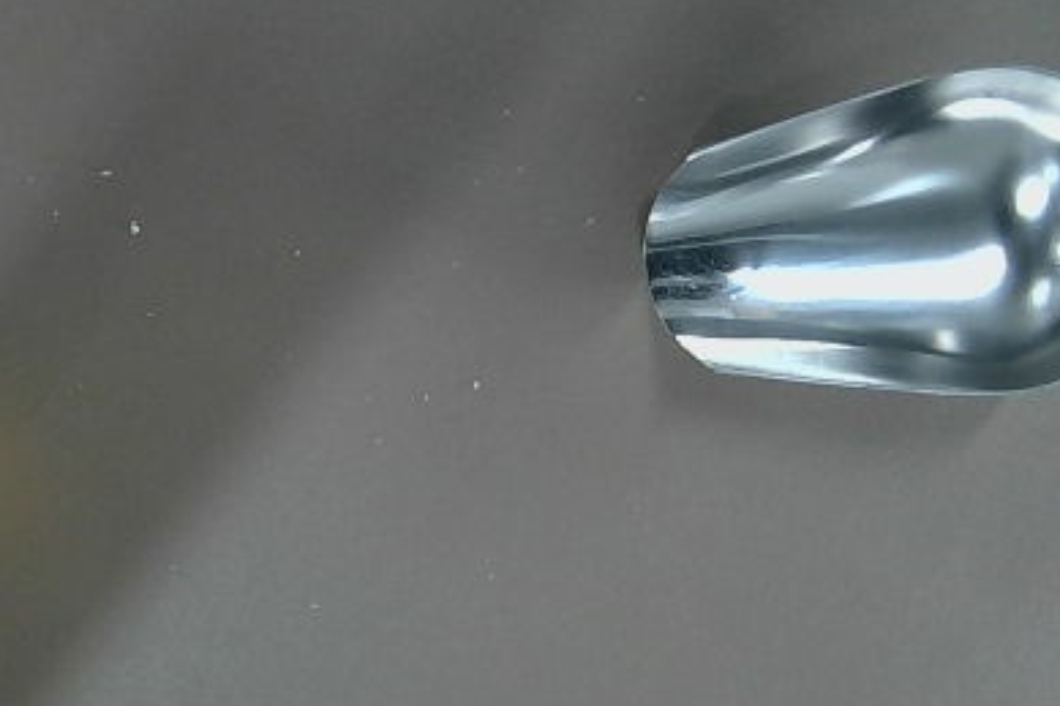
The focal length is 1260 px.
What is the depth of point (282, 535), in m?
0.397
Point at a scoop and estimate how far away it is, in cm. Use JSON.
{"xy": [957, 235], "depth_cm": 38.2}
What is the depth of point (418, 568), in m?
0.399
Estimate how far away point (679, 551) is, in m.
0.403
